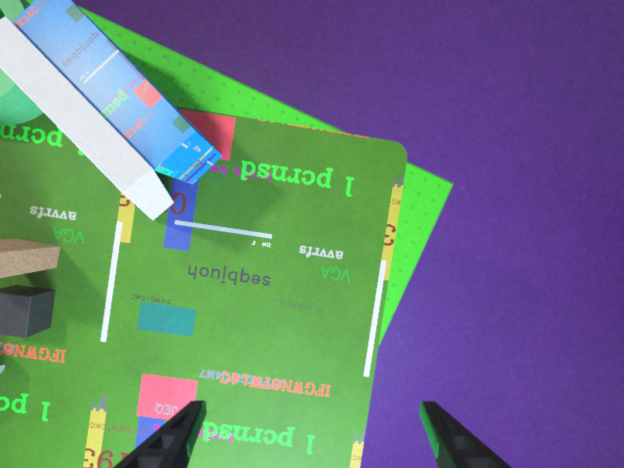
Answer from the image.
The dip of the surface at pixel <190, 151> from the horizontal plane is 90°.
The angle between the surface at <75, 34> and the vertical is 90°.
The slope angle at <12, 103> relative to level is 90°.
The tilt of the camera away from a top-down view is 3°.
